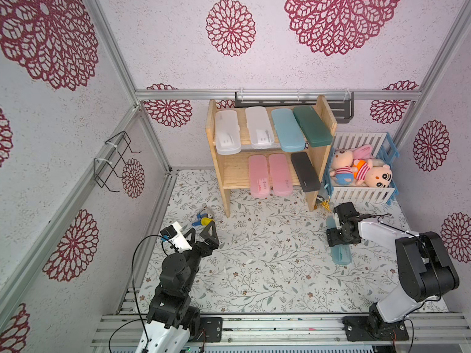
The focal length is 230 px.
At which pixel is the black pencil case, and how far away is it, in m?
(308, 180), 0.889 m
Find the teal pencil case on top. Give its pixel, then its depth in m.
(291, 139), 0.708 m
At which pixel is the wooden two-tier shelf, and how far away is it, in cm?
(323, 107), 78.5 cm
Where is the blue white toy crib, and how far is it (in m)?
(384, 149), 1.178 m
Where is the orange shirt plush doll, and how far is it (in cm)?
(365, 173), 105.2 cm
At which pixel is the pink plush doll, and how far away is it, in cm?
(344, 169), 105.6 cm
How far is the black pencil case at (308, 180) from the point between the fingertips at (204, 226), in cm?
42.6
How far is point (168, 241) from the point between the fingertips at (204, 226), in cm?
14.5
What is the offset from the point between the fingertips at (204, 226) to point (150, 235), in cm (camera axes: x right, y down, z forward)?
-8.0, -0.8, -19.5
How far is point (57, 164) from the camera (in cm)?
61.6
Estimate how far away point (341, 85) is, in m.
0.95
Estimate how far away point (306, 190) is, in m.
0.86
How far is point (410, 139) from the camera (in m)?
1.06
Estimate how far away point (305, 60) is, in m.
0.86
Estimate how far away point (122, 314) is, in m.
0.82
